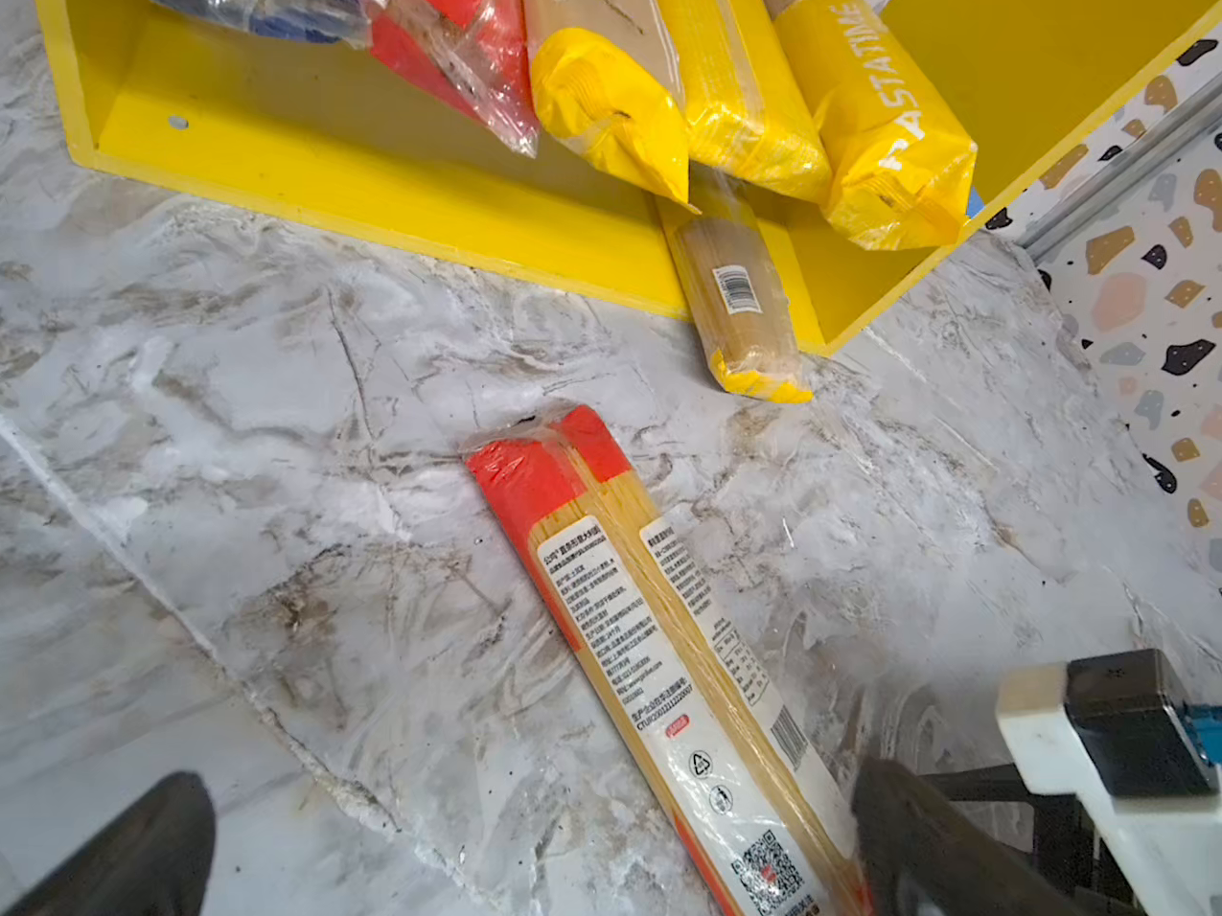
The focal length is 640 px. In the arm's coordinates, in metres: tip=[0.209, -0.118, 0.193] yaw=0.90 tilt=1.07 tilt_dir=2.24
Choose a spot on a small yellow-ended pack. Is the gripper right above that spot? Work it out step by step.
Small yellow-ended pack: at (740, 303)
Spot straight below the gripper: (338, 856)
Error right in the picture ≈ 0.207 m
Error up in the picture ≈ 0.287 m
Picture right, in the arm's axes = (cos(yaw), sin(yaw)) = (cos(0.90), sin(0.90)) = (0.622, 0.783)
Picture up, in the arm's axes = (-sin(yaw), cos(yaw)) = (-0.783, 0.622)
Move = error right × picture right + error up × picture up = 0.207 × (0.622, 0.783) + 0.287 × (-0.783, 0.622) = (-0.096, 0.341) m
Goal = tip + move = (0.209, -0.118) + (-0.096, 0.341) = (0.113, 0.223) m
Length of the move = √((-0.096)² + 0.341²) = 0.354 m
Lined up (within 0.02 m)? 0.354 ≥ 0.02, so no
